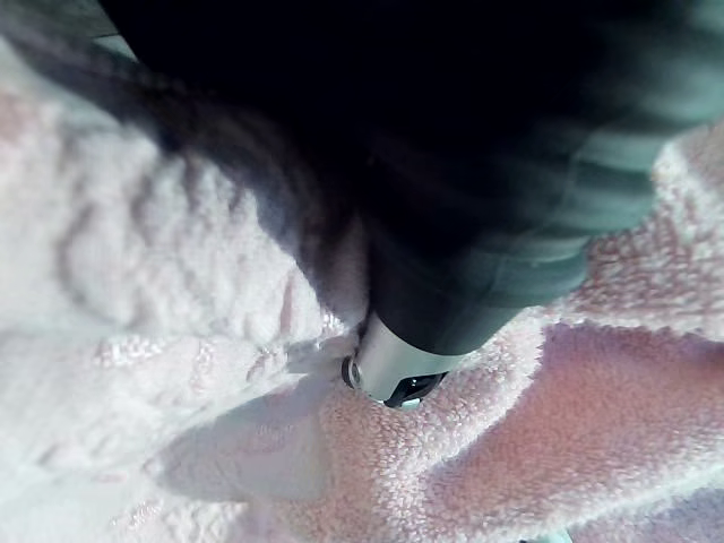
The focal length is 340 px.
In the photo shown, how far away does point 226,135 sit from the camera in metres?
0.070

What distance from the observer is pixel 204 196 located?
67 millimetres

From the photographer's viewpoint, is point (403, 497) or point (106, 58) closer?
point (106, 58)

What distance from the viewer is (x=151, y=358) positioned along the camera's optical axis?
7.6 cm

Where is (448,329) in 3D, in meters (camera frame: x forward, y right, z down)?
(0.067, 0.015, 0.009)

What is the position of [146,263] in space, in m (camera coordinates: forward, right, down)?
(0.064, -0.042, -0.004)

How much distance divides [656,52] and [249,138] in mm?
67

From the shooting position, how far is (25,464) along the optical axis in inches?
3.03

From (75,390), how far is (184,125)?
6.2 centimetres

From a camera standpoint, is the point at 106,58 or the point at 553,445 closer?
the point at 106,58

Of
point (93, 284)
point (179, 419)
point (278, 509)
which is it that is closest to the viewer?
point (93, 284)

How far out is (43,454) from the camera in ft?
0.254

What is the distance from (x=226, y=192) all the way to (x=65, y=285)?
0.104 feet

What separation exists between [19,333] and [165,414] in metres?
0.036

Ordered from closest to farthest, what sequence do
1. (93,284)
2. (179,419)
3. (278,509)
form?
(93,284), (179,419), (278,509)

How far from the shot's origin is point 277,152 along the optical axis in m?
0.074

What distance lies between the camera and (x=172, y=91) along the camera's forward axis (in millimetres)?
70

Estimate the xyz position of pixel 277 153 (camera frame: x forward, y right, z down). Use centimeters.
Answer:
(7.4, -2.0, -2.8)

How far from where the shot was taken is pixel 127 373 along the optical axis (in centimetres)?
7.6

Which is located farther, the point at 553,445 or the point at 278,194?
the point at 553,445

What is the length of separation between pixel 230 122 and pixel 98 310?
0.044 metres

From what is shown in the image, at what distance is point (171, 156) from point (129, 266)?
22 mm

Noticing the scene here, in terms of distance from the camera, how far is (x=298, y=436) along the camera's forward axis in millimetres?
109
